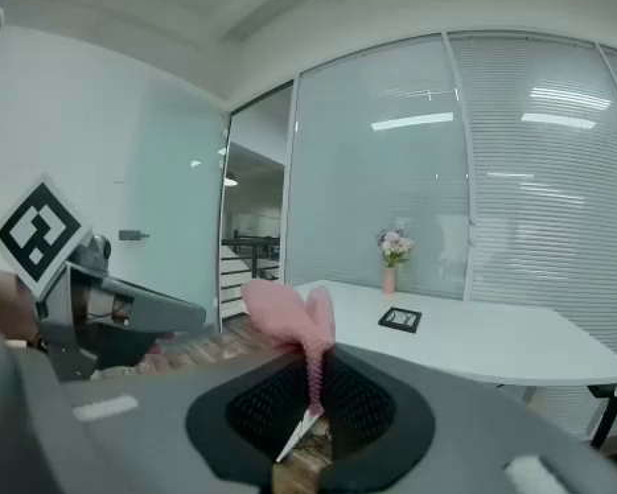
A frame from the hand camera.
[request] Guess how far the spot at x=367, y=197 is from the lens. Roughly is fine.
[reply] Approximately 1.03 meters.
[request] Guess how far the spot at x=344, y=86 is from the lens. Roughly is fine.
[reply] Approximately 1.08 meters.
[request] Guess how far the spot at x=363, y=114 is from the lens. Roughly is fine.
[reply] Approximately 1.01 meters.
[request] Guess how far the spot at x=360, y=178 is from the lens. Roughly is fine.
[reply] Approximately 1.05 meters.
